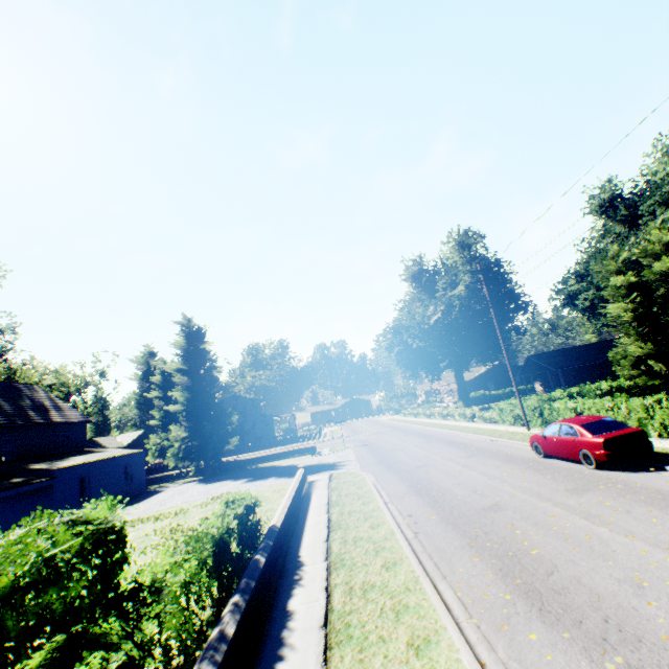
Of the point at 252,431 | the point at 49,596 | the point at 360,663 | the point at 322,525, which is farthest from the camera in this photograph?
the point at 252,431

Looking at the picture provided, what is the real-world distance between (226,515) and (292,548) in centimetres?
274

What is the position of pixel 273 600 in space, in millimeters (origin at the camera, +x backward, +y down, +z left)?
(-7137, 5676, 1305)

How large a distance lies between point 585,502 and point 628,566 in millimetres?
3564

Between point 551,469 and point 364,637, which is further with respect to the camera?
point 551,469

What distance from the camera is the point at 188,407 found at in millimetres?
31984

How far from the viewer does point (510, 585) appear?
20.5ft

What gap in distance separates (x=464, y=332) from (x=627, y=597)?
36.1 m

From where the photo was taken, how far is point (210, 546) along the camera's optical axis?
6.86 m

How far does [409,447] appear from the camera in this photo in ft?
82.1

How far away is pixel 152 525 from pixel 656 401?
23.9m

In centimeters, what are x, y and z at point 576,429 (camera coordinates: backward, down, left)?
(-1267, 358, -917)

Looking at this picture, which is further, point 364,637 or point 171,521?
point 171,521

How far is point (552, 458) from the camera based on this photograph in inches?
575

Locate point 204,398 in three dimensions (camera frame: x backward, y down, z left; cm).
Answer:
(-3225, 620, 1255)

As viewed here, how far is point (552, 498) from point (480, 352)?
31.8 metres

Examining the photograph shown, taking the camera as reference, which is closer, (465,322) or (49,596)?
(49,596)

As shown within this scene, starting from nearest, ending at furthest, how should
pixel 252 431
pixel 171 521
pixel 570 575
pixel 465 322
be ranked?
pixel 570 575, pixel 171 521, pixel 465 322, pixel 252 431

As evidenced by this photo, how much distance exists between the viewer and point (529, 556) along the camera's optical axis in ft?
23.4

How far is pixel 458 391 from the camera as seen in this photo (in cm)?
4800

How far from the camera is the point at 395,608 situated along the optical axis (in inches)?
238

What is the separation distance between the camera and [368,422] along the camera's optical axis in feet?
222

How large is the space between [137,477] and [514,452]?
1145 inches
